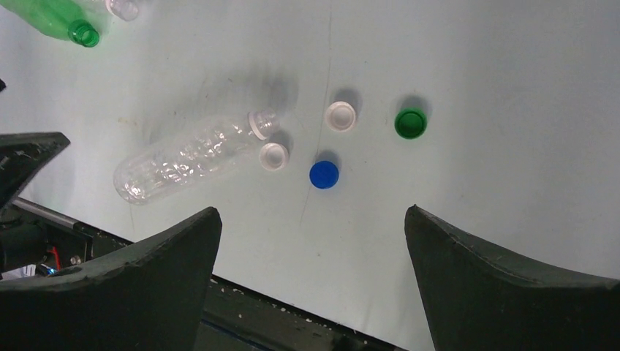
[INFO] the green cap at (409, 123) est. width: 3.0 centimeters
[INFO] the white cap at (341, 116) physical width: 3.3 centimeters
[INFO] estimated width of the blue cap at (324, 171): 3.1 centimeters
